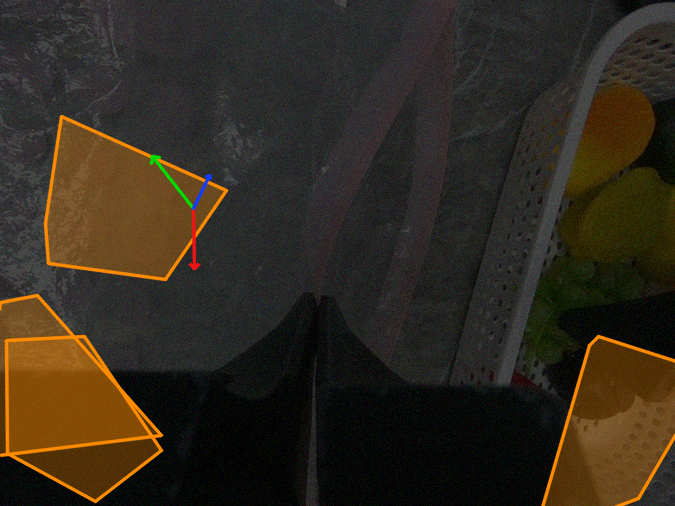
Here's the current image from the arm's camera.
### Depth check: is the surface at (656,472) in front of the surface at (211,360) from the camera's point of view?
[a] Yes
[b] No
b

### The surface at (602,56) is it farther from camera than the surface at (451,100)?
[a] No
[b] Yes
a

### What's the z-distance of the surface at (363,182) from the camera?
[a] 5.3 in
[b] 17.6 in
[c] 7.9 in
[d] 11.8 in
d

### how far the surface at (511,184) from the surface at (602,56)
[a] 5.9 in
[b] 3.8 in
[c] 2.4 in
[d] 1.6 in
b

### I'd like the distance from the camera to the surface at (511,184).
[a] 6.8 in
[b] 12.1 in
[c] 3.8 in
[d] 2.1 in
b

